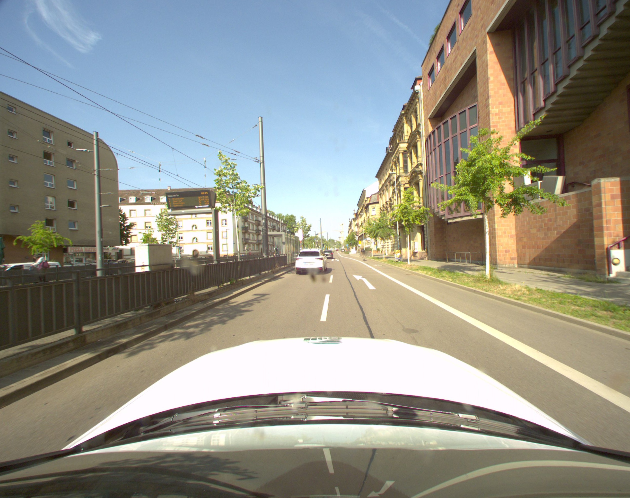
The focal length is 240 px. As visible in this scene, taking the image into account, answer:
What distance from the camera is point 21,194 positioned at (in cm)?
2634

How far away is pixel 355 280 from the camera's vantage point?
11.5 meters

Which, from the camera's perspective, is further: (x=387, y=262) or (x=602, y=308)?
(x=387, y=262)

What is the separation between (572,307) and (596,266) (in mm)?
4613

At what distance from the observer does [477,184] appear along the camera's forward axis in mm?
8785

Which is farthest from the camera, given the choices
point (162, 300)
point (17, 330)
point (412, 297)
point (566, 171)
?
point (566, 171)

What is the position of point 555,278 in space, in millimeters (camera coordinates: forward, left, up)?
(8881, -8902, -1134)

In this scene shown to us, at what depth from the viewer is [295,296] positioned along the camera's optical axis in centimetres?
775

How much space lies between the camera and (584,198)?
920 centimetres

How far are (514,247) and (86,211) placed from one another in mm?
48162

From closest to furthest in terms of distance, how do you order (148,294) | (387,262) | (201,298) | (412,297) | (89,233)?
(148,294), (201,298), (412,297), (387,262), (89,233)

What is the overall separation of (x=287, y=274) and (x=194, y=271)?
8087 millimetres

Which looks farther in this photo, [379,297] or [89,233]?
[89,233]

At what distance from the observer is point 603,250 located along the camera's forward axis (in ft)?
25.2

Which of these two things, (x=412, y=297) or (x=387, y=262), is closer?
(x=412, y=297)

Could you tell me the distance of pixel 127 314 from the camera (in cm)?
467

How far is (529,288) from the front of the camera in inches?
283

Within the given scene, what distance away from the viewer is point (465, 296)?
727 cm

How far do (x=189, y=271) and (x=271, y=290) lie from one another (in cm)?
321

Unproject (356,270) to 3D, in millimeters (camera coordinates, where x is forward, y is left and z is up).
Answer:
(16572, -2598, -1609)

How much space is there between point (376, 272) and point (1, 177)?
39.5 meters

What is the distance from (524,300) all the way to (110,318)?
9.44 m

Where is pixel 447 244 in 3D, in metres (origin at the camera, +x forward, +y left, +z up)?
(21.05, -11.45, 0.24)
